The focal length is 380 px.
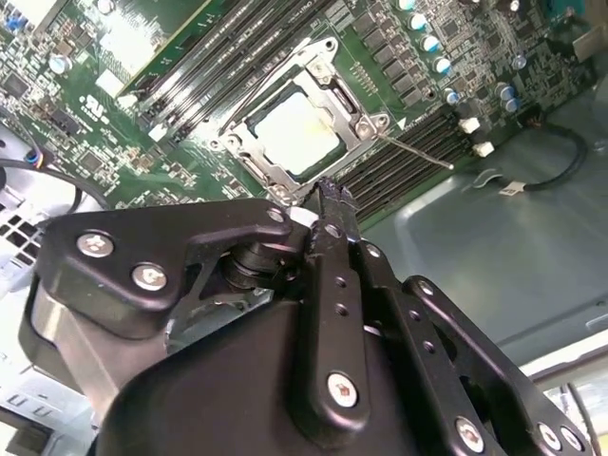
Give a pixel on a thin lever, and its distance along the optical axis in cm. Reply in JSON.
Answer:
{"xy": [418, 152], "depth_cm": 24.9}

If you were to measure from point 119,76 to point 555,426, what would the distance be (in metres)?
0.254

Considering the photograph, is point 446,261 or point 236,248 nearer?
point 236,248

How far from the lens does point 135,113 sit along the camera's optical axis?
235 millimetres

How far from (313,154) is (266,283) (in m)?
0.148

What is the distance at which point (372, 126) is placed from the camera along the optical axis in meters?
0.237

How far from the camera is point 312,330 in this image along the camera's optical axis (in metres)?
0.073

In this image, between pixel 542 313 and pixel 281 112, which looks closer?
pixel 542 313

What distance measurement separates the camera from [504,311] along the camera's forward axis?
0.569 feet

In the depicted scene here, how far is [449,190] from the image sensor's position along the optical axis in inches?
10.22

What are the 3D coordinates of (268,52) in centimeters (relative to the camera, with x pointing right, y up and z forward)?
(-1.9, 9.9, 21.5)

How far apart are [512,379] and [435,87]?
0.185 m

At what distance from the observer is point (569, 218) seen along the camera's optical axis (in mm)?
183

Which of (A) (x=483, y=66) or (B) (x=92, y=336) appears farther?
(A) (x=483, y=66)

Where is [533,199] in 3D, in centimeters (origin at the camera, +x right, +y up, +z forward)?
(12.8, 1.5, 20.6)

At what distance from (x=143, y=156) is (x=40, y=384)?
17.1 centimetres

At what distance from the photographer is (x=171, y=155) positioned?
9.89 inches

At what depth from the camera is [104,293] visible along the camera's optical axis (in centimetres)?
6.4
